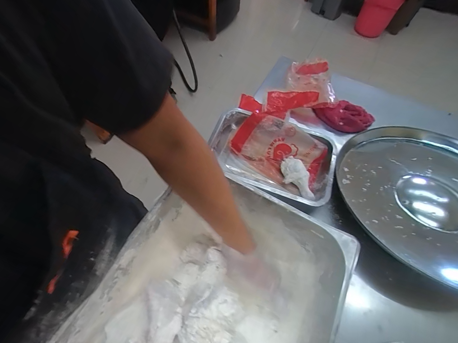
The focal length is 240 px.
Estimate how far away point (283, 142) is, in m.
0.564
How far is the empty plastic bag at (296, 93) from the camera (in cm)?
72.4
